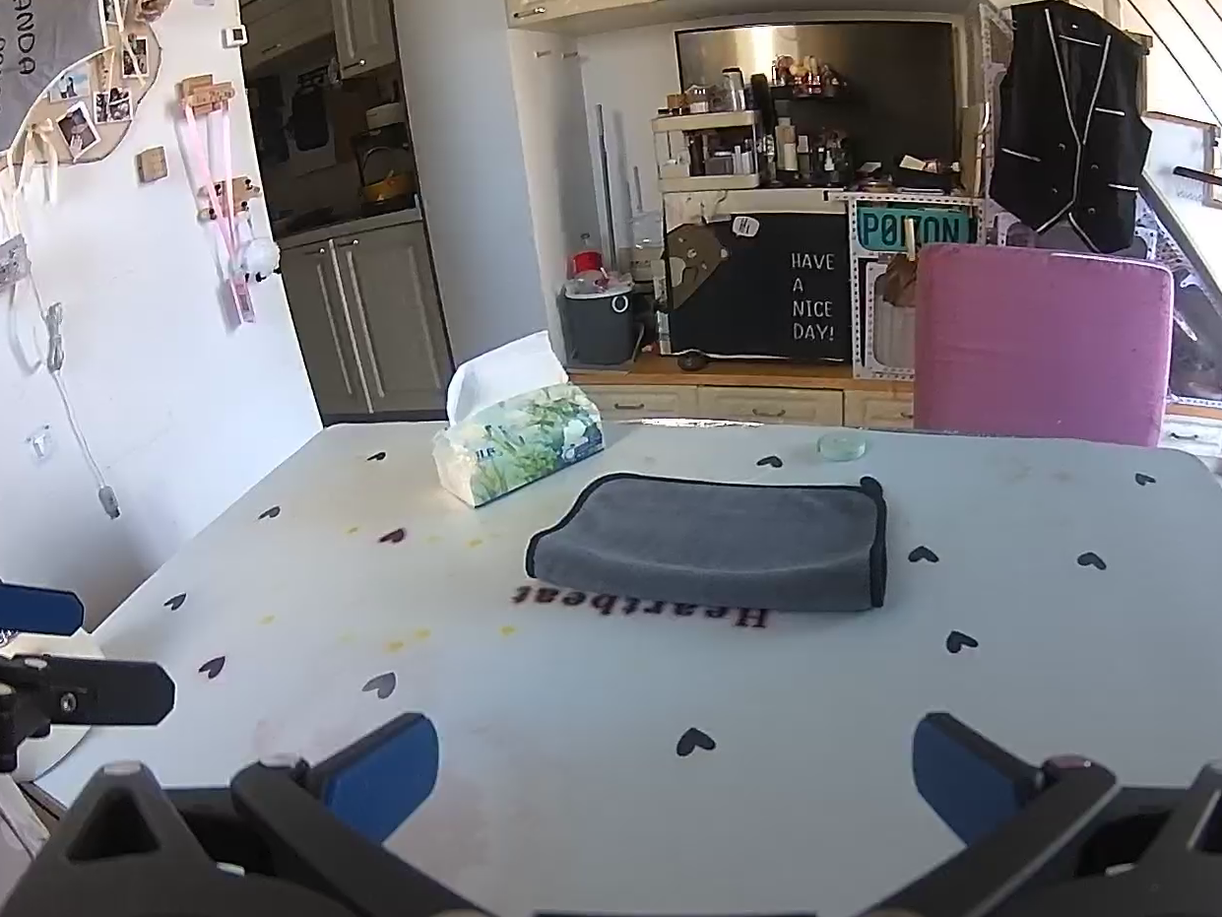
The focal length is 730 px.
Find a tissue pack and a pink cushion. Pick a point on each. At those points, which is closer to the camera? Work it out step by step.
Tissue pack: pixel (520, 438), depth ≈ 75.8 cm
Pink cushion: pixel (1029, 341), depth ≈ 179.0 cm
Depths: 75.8 < 179.0
Closer: tissue pack
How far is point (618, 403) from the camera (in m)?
2.529
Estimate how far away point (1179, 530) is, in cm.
60.4
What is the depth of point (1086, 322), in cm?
172.8
